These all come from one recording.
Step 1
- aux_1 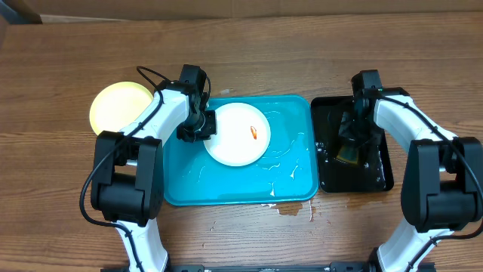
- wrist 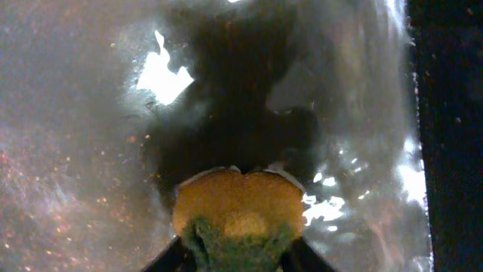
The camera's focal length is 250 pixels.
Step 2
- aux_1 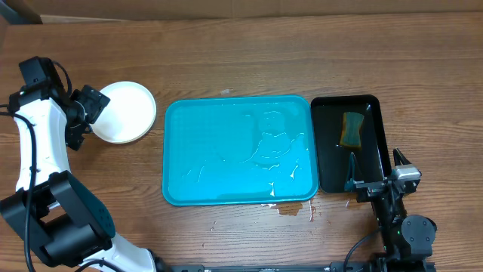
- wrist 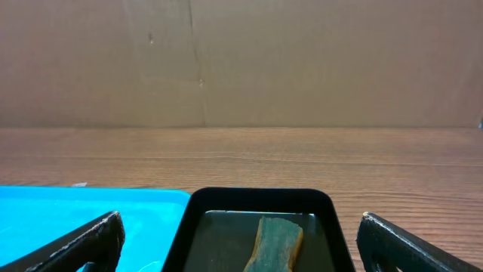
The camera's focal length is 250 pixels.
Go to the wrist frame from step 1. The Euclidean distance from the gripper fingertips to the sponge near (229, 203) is 2.1 cm.
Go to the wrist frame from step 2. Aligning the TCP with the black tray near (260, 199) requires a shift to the right.
